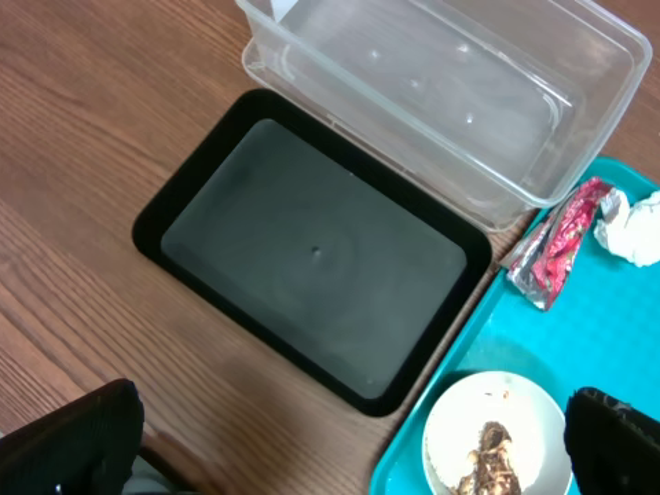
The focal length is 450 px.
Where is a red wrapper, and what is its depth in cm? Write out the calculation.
Location: (539, 261)
Opposite edges: (522, 290), (597, 178)
Span in the image = √((597 − 522)² + (290 − 178)²) = 135 px
Real span ≈ 12.8 cm
Distance from the camera = focal length × real span ÷ span in the image = 450 × 12.8 ÷ 135 = 42.7 cm
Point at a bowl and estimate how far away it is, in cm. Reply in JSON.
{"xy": [494, 396], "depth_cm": 38.4}
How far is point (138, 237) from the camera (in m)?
0.394
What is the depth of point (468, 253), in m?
0.420
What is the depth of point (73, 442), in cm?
7.3
